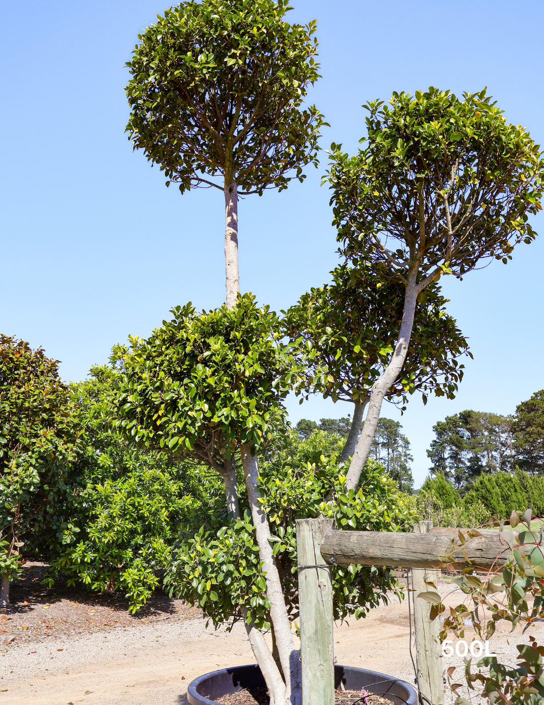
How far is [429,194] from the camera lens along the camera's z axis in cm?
441

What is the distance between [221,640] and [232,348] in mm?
6410

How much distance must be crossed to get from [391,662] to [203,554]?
3.92 metres

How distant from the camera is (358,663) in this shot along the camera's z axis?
6711mm

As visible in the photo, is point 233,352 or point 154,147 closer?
point 233,352

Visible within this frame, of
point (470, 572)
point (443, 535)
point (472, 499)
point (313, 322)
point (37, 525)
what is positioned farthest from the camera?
point (472, 499)

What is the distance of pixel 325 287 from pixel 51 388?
18.3ft

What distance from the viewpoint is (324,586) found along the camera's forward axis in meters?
2.94

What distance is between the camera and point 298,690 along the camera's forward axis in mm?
4227

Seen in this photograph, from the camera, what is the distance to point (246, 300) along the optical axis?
13.9ft

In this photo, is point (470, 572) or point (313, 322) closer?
point (470, 572)

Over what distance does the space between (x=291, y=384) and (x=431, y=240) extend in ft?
5.67

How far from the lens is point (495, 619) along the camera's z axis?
1912 mm

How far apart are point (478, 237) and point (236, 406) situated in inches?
100

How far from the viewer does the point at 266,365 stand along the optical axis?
422 centimetres

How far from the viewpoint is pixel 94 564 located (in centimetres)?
926

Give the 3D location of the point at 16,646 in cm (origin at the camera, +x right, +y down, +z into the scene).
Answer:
(-360, 414, 754)

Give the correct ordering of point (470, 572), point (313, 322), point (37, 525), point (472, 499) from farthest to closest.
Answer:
point (472, 499) → point (37, 525) → point (313, 322) → point (470, 572)

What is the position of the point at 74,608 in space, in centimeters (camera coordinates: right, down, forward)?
(-347, 449, 941)

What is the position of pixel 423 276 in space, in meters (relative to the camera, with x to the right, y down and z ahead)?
(1.33, -0.67, 4.72)

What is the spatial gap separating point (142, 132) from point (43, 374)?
17.1ft

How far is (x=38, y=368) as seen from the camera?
8.84 m

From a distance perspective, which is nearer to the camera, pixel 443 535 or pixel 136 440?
pixel 443 535
